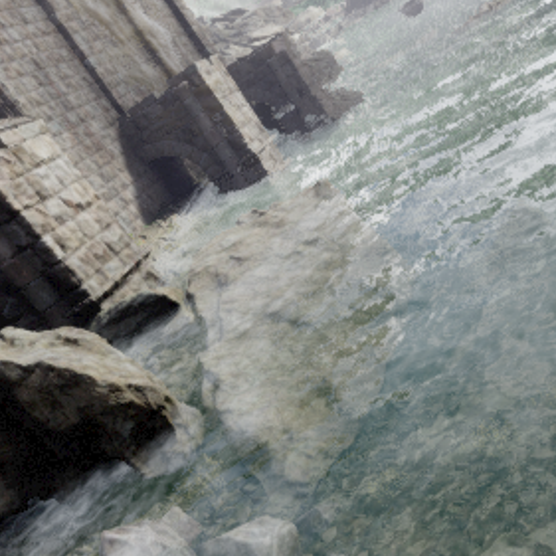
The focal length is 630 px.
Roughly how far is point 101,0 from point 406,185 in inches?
677

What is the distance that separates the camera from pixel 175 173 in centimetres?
2229

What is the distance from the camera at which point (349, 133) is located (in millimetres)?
18753

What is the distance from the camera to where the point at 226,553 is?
5.28 metres

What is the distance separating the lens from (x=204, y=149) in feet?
68.1

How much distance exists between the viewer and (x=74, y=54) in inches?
829

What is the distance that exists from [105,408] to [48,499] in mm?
1789

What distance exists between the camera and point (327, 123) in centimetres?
2403

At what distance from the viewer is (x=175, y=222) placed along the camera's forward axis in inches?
722

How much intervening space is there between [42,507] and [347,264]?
4.85 meters

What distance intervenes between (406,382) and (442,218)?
4.66 m

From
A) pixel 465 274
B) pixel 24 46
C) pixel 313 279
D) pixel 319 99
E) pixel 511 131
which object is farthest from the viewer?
pixel 319 99

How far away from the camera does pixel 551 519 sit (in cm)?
429

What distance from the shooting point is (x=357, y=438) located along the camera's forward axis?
6254mm

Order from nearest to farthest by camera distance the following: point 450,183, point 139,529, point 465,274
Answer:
1. point 139,529
2. point 465,274
3. point 450,183

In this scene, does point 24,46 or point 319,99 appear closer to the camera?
point 24,46

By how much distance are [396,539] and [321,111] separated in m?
23.7

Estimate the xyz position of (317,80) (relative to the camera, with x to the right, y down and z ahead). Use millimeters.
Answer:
(2059, -9043, 30035)

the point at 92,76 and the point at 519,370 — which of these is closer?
the point at 519,370

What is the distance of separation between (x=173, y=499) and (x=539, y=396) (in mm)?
3870

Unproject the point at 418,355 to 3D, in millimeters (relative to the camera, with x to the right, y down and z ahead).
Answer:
(1650, 899, 7109)

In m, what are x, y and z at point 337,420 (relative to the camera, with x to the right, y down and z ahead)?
(0.64, 1.48, 6.44)

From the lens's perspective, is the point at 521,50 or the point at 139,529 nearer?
the point at 139,529
